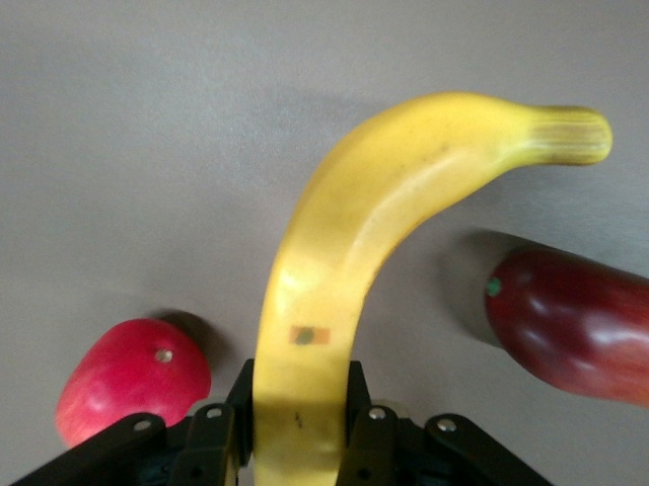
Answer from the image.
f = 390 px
Order the point at column 546, row 190 and the point at column 99, row 306 by distance to the camera: which is closest? Answer in JSON.
Answer: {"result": "point at column 546, row 190"}
Order the point at column 75, row 28 and the red-and-yellow mango @ column 572, row 319 by distance to the camera: which is closest? Answer in JSON.
Answer: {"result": "red-and-yellow mango @ column 572, row 319"}
Order the point at column 271, row 214 and the plain red round fruit @ column 127, row 383 by distance to the camera: which is closest? Answer in JSON.
Answer: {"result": "plain red round fruit @ column 127, row 383"}
Order the point at column 37, row 343 and the point at column 321, row 317 by distance to the camera: which is closest? Answer in JSON.
Answer: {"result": "point at column 321, row 317"}
how far away is the point at column 46, row 396 from the camera in this shot
(Unit: cm) Answer in JSON.
Answer: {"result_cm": 27.6}
What is the direct line distance between the red-and-yellow mango @ column 572, row 319 and the point at column 37, row 343? (Unit: cm) Answer in JSON.
Answer: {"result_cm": 32.3}
Distance, the plain red round fruit @ column 127, row 383 to the point at column 75, row 28? (Unit: cm) Answer in JSON.
Answer: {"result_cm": 19.7}
Next, the distance between the point at column 99, row 306 and the point at column 271, row 214. (Unit: cm) Answer in JSON.
Answer: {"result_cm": 13.2}
